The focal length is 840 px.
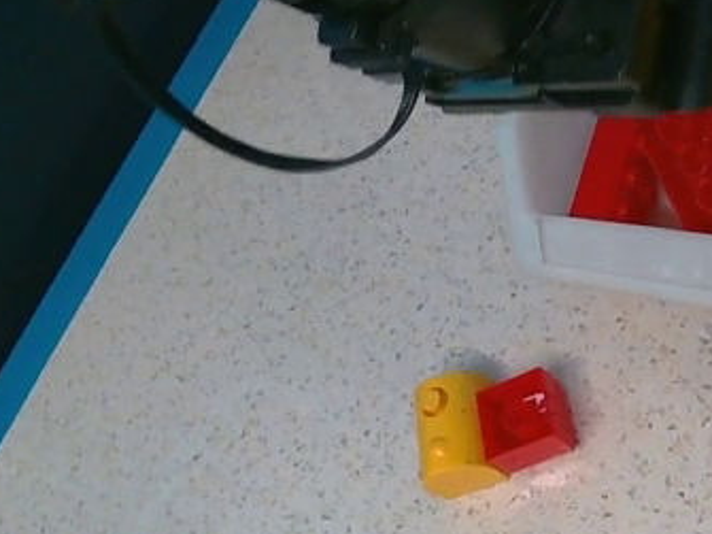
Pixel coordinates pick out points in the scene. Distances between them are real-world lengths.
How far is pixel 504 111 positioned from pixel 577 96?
27mm

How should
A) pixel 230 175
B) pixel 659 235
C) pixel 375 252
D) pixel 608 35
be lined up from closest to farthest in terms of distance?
pixel 608 35 < pixel 659 235 < pixel 375 252 < pixel 230 175

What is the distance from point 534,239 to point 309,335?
6.55 inches

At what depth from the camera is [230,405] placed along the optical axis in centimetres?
47.8

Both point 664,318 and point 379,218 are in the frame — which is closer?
point 664,318

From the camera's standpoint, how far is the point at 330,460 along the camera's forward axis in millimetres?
411

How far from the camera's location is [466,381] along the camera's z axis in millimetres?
350

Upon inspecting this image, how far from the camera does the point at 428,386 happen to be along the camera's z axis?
356 millimetres

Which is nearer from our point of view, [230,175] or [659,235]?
[659,235]

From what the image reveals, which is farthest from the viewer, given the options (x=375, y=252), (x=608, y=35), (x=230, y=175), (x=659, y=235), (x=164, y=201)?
(x=164, y=201)

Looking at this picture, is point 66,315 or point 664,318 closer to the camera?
point 664,318

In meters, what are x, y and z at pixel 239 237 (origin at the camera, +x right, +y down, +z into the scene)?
(-0.073, -0.018, 0.549)

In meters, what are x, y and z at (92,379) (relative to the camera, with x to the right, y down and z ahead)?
(-0.173, 0.076, 0.580)

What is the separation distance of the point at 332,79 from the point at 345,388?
9.08 inches

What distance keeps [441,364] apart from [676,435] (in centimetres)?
12.4

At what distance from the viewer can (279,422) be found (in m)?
0.446

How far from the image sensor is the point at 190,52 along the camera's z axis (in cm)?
72.4

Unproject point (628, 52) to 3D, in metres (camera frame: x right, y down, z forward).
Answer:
(0.063, -0.050, 0.189)

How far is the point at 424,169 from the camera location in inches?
18.36

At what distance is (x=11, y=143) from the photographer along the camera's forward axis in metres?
0.669

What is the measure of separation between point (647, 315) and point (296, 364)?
0.653 ft

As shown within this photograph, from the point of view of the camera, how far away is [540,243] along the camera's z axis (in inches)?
13.26

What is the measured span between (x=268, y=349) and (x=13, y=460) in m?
0.233
